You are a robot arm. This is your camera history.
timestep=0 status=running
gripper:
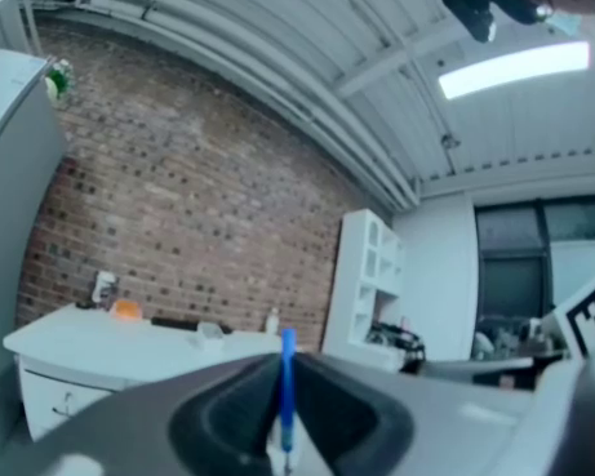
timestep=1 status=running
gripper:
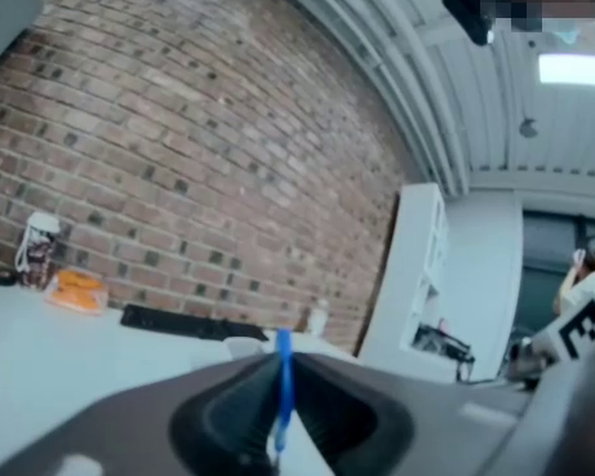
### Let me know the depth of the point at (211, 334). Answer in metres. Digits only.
0.5

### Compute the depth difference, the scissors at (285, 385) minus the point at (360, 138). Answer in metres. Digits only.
-1.0

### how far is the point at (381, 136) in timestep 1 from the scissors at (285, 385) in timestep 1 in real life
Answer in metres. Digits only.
1.6

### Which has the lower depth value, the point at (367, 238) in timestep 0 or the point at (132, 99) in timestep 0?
point at (132, 99) in timestep 0

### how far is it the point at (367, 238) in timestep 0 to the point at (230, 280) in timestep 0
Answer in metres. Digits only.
1.2

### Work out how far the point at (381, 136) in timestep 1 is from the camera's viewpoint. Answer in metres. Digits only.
1.3

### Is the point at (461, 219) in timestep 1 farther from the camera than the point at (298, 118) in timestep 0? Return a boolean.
true

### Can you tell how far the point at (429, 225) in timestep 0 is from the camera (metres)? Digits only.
2.3

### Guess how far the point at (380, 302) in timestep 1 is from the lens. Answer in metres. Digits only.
1.2

